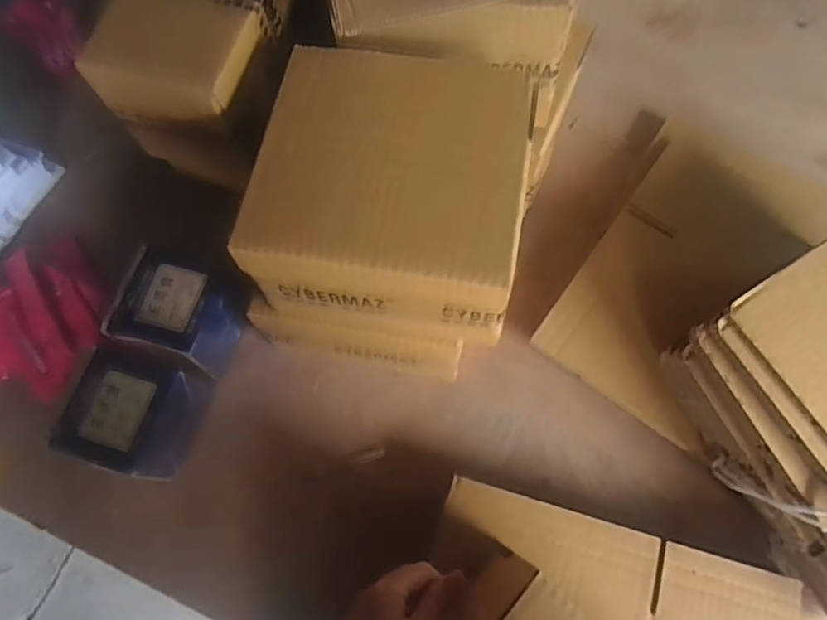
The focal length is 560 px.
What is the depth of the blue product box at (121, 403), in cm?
57.1
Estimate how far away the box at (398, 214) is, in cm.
45.9
